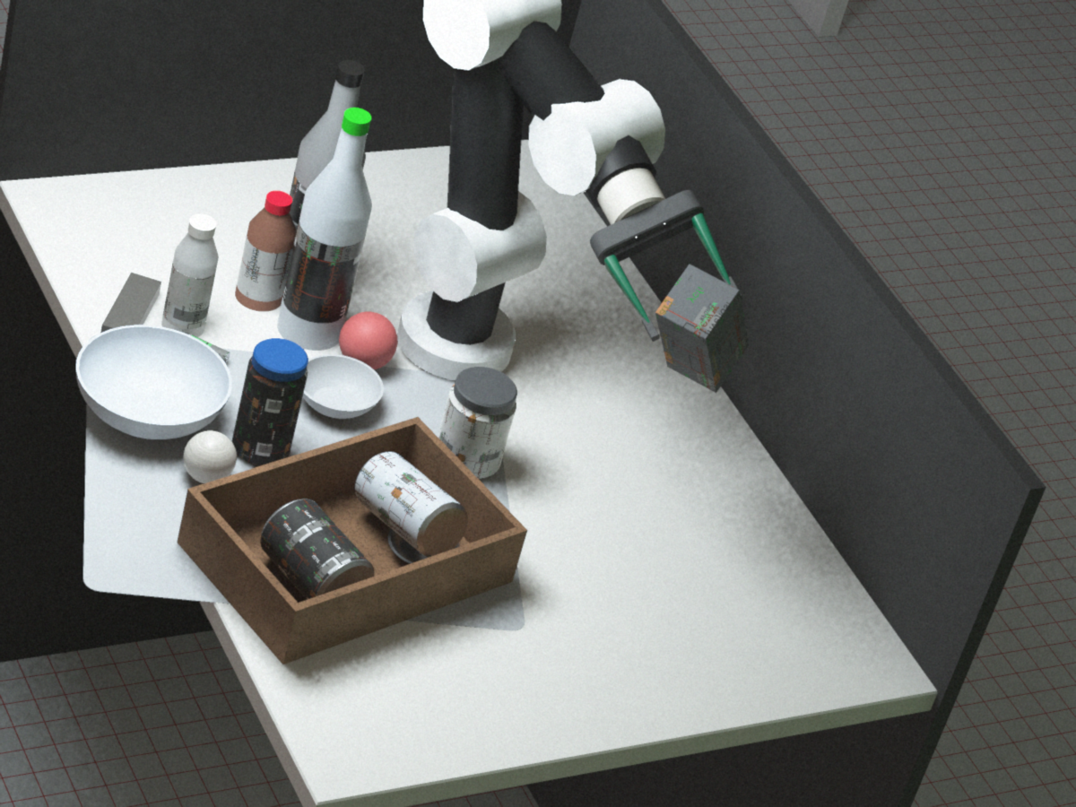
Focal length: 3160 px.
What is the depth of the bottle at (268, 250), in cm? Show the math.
Physical size ≈ 5.4 cm
Edges: (244, 245), (290, 255)
Size in the image = sqrt((290 - 244)^2 + (255 - 245)^2) = 47 px
Distance from the camera = focal length * physical size / size in the image = 3160 * 5.4 / 47 = 363.1 cm
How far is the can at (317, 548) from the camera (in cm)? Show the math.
Physical size ≈ 7.3 cm
Edges: (286, 577), (339, 530)
Size in the image = sqrt((339 - 286)^2 + (577 - 530)^2) = 71 px
Distance from the camera = focal length * physical size / size in the image = 3160 * 7.3 / 71 = 324.9 cm
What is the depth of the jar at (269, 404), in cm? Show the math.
Physical size ≈ 14.3 cm
Edges: (257, 465), (284, 339)
Size in the image = sqrt((284 - 257)^2 + (465 - 339)^2) = 129 px
Distance from the camera = focal length * physical size / size in the image = 3160 * 14.3 / 129 = 350.3 cm
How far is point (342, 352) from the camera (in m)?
3.591
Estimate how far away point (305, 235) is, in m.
3.532
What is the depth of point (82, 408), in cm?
402.9
